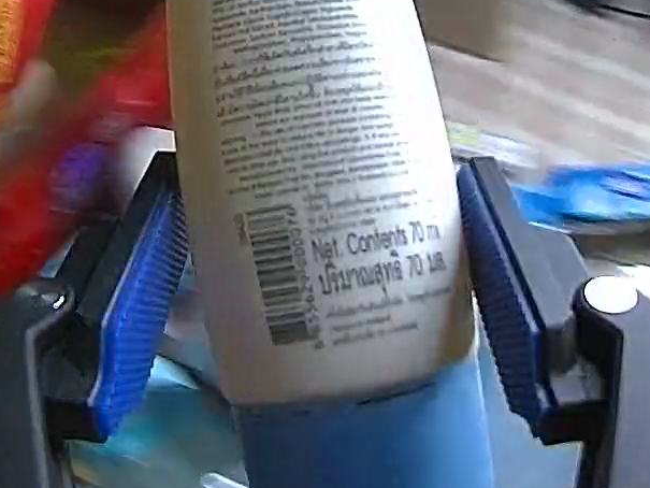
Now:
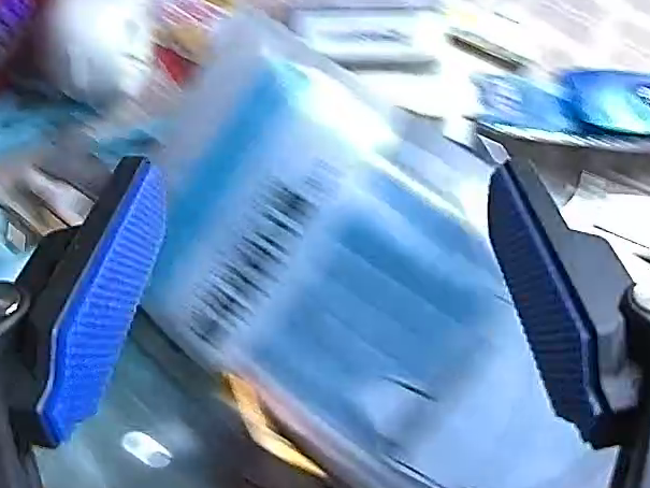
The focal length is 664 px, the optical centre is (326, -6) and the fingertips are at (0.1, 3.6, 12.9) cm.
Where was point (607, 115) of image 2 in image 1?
[584, 206]
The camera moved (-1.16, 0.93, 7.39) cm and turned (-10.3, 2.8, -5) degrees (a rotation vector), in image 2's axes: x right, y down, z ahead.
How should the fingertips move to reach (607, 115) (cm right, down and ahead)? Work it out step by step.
Match in image 1: (584, 206)
Lens distortion: large, but it mostly cancels out here
Without the rotation = (584, 206) rotated by (10.3, -2.8, 5) degrees = (524, 97)
Disparity in x = 524 - 607 = -83 px
Pixels from centre = 524 - 326 = 198 px
Depth = (focal length * move right - pixels from centre * move ahead) / disparity = (664 * (-1.16) - 198 * 7.39) / (-83) = (-770.24 - 1463.22) / (-83) = -2233.46 / (-83) = 26.9 cm
Right of the camera ~ 12.3 cm
Down from the camera ~ 5.3 cm
From the fingertips = (right, down, depth) - fingertips = (12.3, 5.3, 26.9) - (0.1, 3.6, 12.9) = (12.2, 1.7, 14.0) cm
Between the fingers? no
